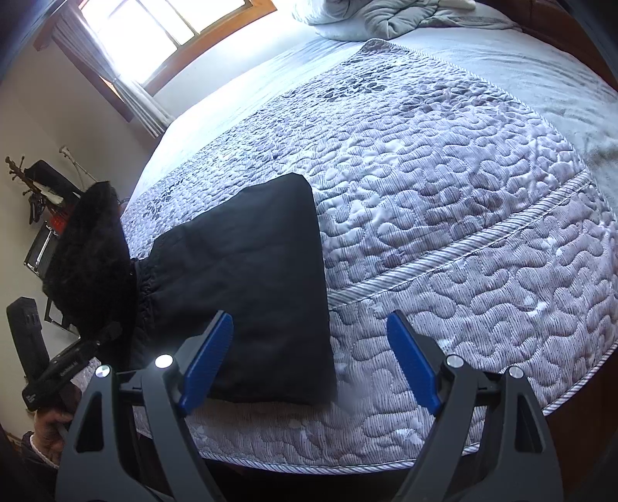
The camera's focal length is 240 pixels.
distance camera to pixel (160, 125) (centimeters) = 153.3
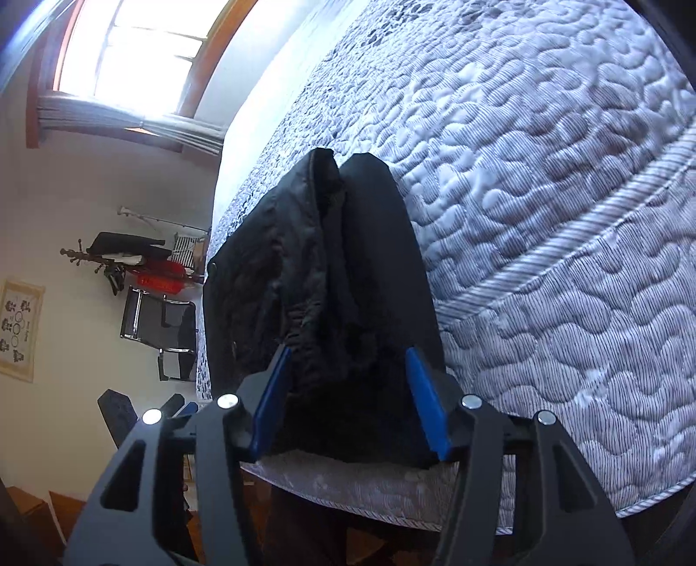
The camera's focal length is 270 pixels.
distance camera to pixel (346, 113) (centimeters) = 29.0
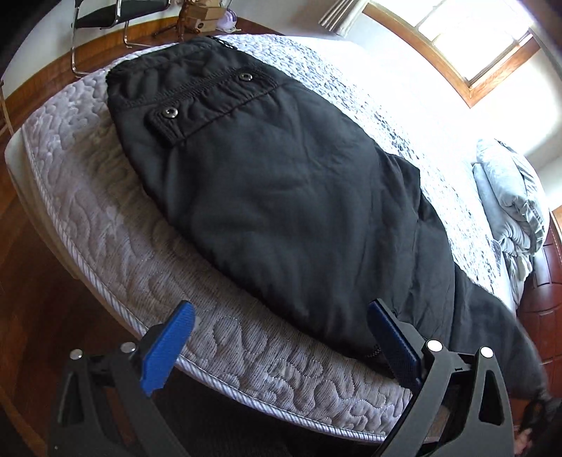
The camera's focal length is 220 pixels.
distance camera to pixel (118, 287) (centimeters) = 11.7
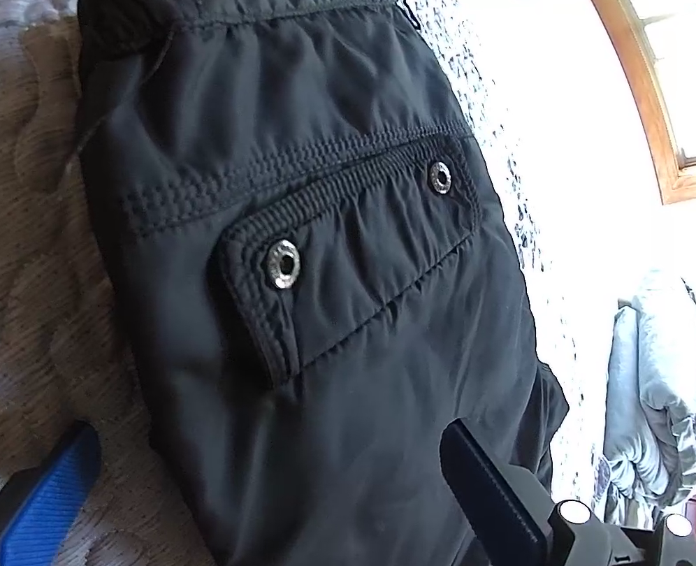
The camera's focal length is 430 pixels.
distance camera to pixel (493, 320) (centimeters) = 26.6
